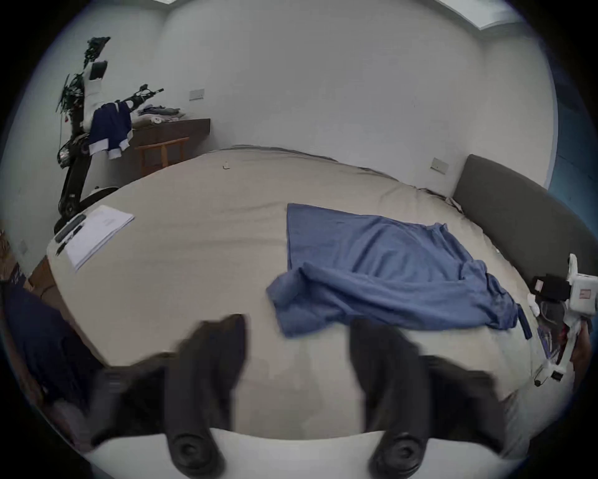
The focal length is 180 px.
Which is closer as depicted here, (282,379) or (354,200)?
(282,379)

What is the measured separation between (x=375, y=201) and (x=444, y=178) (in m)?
1.15

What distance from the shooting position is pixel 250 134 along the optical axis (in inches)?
50.18

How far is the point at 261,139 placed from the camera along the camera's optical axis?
1289mm

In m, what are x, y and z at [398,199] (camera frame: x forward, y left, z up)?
(0.768, -0.485, 0.198)

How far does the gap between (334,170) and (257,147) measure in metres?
0.70

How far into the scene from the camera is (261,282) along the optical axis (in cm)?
26.2

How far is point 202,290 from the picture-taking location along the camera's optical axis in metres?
0.23

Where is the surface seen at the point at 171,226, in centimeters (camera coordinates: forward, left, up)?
(32.9, 28.5, 3.1)

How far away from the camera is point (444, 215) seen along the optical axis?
30.79 inches

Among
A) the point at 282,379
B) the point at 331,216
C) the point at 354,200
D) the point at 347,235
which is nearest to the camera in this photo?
the point at 282,379

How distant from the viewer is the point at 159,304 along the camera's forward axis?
0.612ft

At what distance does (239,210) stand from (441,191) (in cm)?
167.4

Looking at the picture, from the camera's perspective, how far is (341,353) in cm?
18.7

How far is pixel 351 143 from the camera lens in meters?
1.20

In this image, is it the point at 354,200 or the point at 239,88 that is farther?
the point at 239,88

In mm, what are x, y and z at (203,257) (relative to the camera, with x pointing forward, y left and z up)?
(278, 166, -30)

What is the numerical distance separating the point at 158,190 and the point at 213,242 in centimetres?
40.5

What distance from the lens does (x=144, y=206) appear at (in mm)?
379

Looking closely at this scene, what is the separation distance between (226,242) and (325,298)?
0.689ft

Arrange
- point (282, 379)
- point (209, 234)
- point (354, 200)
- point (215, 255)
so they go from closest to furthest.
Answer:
point (282, 379), point (215, 255), point (209, 234), point (354, 200)

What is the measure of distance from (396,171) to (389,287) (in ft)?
4.33

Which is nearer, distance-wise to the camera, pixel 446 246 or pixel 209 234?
pixel 209 234
